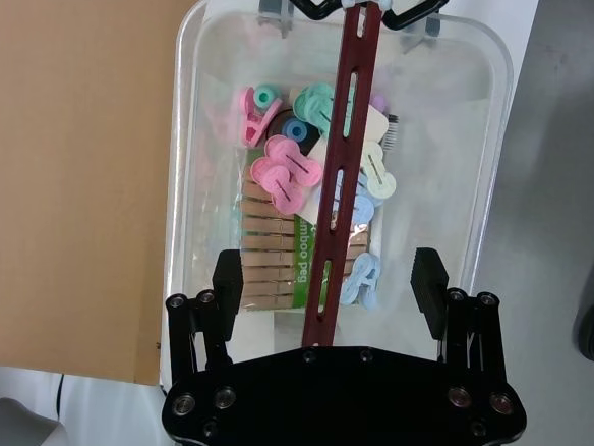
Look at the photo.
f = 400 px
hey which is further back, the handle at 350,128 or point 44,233 point 44,233
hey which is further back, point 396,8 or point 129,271 point 129,271
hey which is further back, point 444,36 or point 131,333 point 131,333
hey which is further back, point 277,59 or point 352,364 point 277,59
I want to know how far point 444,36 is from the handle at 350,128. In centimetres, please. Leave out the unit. 8.0
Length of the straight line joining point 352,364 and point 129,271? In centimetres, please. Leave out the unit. 37.5
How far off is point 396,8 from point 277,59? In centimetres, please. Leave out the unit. 14.3
